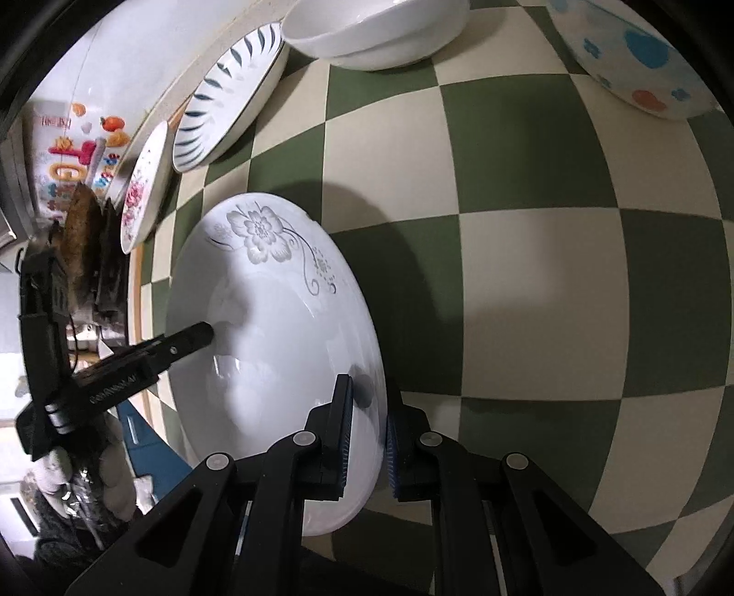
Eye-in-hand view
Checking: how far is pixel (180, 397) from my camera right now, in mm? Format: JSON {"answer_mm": 183}
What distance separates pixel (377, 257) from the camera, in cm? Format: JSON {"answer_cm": 12.5}
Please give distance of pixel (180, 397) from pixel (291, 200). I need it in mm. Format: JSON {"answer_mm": 173}
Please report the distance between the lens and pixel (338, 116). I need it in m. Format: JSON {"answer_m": 0.136}
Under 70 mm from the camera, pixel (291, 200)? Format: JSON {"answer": false}
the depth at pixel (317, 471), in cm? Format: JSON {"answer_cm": 6.7}
